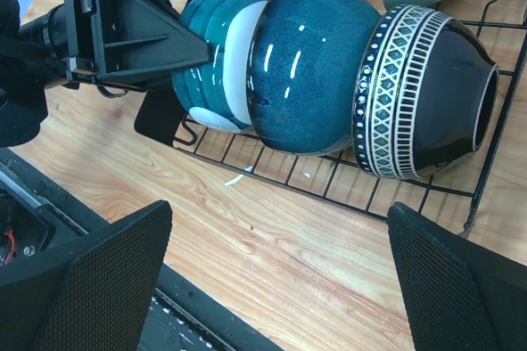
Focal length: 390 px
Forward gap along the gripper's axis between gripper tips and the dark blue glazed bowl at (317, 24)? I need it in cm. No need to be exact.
11 centimeters along the approach axis.

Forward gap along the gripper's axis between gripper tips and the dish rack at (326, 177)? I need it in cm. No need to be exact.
12 centimeters along the approach axis.

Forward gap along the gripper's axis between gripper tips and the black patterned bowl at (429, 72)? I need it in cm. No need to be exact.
8 centimeters along the approach axis.

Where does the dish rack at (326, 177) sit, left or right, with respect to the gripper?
Right, I think.

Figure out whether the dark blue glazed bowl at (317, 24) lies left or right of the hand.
It's right for the dark blue glazed bowl at (317, 24).

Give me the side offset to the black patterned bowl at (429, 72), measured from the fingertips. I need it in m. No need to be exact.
Around 0.08 meters to the right.

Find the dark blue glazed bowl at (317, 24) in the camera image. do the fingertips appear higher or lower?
The fingertips are lower in the camera image.

